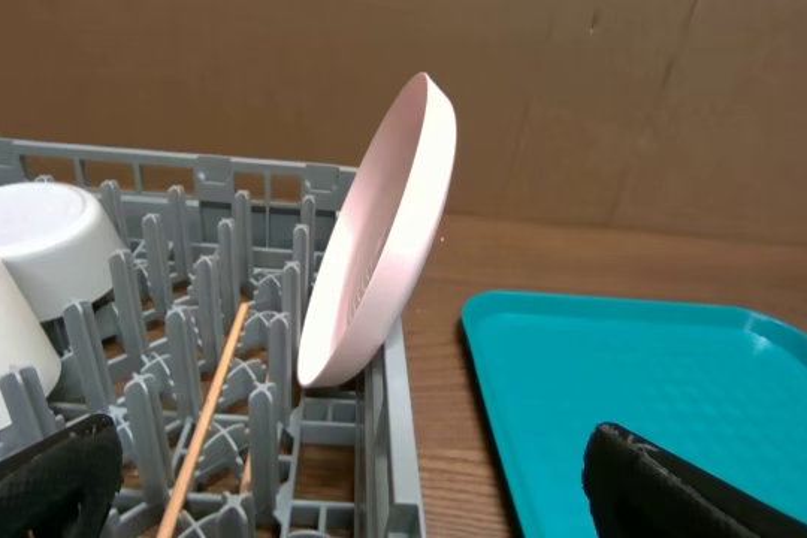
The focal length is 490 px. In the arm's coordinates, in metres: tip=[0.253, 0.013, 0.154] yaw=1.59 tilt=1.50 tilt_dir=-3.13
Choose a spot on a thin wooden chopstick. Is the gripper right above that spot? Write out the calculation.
Thin wooden chopstick: at (183, 483)
Where the gripper would land: below the picture
Error right in the picture ≈ -0.068 m
Error up in the picture ≈ 0.080 m
Picture right, in the arm's axes = (cos(yaw), sin(yaw)) = (cos(1.59), sin(1.59)) = (-0.019, 1.000)
Picture up, in the arm's axes = (-sin(yaw), cos(yaw)) = (-1.000, -0.019)
Move = error right × picture right + error up × picture up = -0.068 × (-0.019, 1.000) + 0.080 × (-1.000, -0.019) = (-0.079, -0.070) m
Goal = tip + move = (0.253, 0.013) + (-0.079, -0.070) = (0.174, -0.057) m
Length of the move = √((-0.079)² + (-0.070)²) = 0.106 m
Lined up (within 0.02 m)? 0.106 ≥ 0.02, so no
